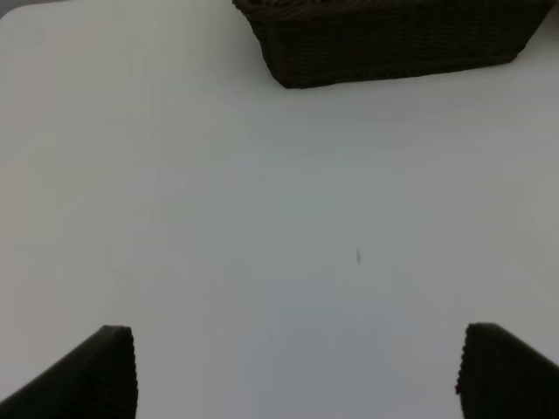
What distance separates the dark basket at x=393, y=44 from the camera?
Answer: 46.0cm
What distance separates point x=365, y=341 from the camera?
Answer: 35.8cm
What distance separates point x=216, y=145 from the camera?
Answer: 46.0cm
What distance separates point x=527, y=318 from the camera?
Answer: 36.7cm
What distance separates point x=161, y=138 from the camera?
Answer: 46.5cm
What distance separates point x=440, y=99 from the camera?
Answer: 48.8cm
